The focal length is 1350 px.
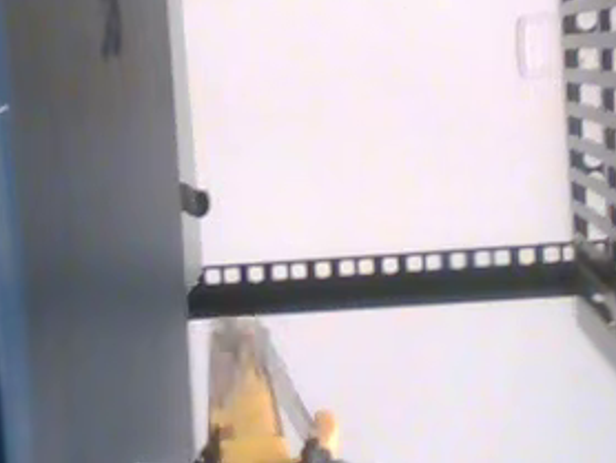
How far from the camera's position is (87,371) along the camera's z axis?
0.949 ft

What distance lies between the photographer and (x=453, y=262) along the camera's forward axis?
980mm

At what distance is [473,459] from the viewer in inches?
98.80

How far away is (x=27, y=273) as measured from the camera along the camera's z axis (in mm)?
234

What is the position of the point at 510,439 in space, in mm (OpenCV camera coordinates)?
(372, 382, 2502)

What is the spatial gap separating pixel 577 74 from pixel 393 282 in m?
0.41

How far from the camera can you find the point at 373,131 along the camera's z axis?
9.154ft

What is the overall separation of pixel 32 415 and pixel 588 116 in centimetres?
36.8

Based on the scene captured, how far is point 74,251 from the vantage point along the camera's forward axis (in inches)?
11.11

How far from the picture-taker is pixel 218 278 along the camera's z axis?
0.99m

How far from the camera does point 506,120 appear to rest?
109.18 inches

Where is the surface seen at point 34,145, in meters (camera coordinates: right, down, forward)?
(-0.050, -0.016, 0.245)

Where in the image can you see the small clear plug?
(249, 384)
